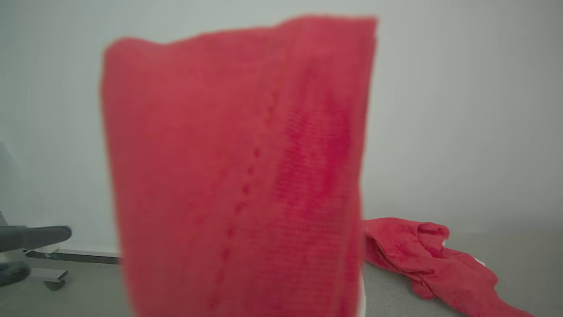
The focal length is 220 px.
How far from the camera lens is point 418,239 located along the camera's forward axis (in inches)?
13.76

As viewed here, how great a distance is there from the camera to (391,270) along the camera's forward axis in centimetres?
34.0

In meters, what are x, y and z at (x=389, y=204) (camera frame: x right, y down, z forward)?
(0.356, 0.095, 0.693)

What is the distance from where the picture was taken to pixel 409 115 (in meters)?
0.588

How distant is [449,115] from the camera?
578mm

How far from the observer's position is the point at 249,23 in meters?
0.531

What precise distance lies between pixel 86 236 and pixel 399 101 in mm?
1230

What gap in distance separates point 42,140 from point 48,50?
304 millimetres

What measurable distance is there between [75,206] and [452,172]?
1326 millimetres

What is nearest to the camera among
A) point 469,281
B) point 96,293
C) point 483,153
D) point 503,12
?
point 469,281

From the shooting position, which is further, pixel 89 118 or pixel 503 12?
pixel 89 118

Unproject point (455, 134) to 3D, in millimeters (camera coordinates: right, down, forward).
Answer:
(502, -114, 595)

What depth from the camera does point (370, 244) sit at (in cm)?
36.2

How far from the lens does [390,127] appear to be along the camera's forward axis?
605 mm

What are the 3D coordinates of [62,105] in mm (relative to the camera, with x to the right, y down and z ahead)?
(-696, -222, 654)

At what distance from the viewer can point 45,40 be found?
1.921 feet

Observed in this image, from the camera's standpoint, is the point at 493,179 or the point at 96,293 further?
the point at 96,293

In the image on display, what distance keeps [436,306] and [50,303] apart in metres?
1.146

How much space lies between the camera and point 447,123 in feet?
1.923

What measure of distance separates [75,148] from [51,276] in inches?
18.60

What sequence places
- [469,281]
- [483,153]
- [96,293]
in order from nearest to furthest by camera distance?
[469,281] → [483,153] → [96,293]

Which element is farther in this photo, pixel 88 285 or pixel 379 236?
pixel 88 285

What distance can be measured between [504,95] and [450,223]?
40.8cm
